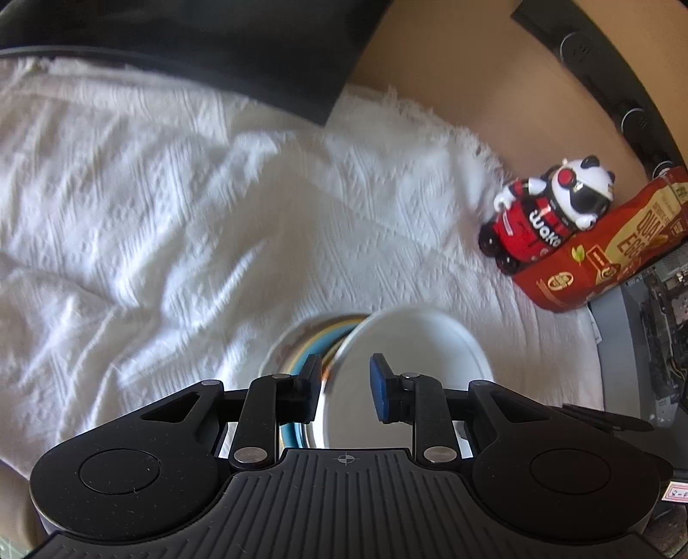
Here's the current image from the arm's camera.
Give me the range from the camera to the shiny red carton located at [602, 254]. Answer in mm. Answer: Maybe 358 mm.
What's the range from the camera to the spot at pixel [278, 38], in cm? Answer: Its depth is about 24.2 cm.
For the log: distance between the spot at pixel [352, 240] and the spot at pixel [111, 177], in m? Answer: I get 0.280 m.
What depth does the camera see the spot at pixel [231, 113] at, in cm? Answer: I'd say 29.0 cm.
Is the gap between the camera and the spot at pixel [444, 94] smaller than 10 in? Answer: Nope
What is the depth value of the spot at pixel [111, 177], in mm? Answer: The spot at pixel [111, 177] sits about 244 mm away.
